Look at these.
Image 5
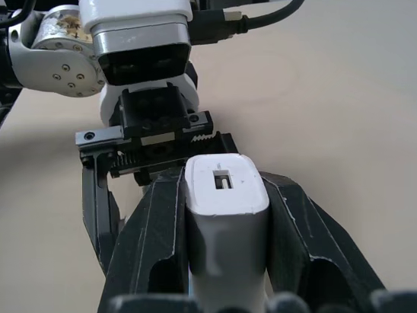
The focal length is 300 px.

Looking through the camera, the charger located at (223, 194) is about 7.8 cm away.
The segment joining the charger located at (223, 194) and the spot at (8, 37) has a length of 22.1 cm.
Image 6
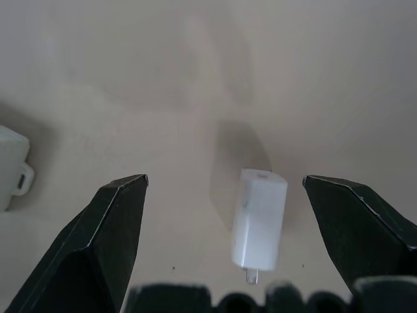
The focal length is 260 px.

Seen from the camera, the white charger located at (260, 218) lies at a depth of 13.4 cm.
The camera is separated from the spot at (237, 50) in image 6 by 16.2 cm.
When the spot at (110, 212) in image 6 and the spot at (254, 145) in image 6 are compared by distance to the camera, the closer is the spot at (110, 212) in image 6.
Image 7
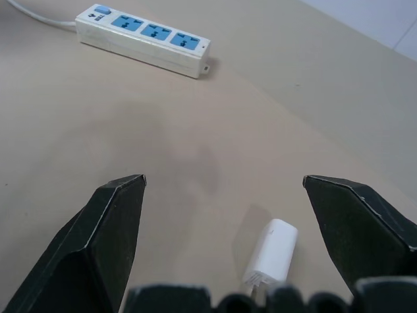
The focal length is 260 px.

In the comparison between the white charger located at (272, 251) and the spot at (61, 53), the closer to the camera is the white charger located at (272, 251).
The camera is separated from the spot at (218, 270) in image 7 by 21.0 cm.
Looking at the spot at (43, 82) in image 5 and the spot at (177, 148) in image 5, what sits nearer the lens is the spot at (177, 148) in image 5.
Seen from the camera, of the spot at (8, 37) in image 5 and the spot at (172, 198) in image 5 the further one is the spot at (8, 37) in image 5.
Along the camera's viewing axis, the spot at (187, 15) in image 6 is 16.0 cm out.
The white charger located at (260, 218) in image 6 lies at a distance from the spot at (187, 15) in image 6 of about 12.9 cm.
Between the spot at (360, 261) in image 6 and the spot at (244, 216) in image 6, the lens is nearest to the spot at (360, 261) in image 6.
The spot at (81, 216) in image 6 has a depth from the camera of 6.6 cm.
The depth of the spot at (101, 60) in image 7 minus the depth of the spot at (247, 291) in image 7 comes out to 13.7 cm.
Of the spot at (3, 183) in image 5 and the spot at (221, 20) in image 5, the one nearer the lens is the spot at (221, 20) in image 5.
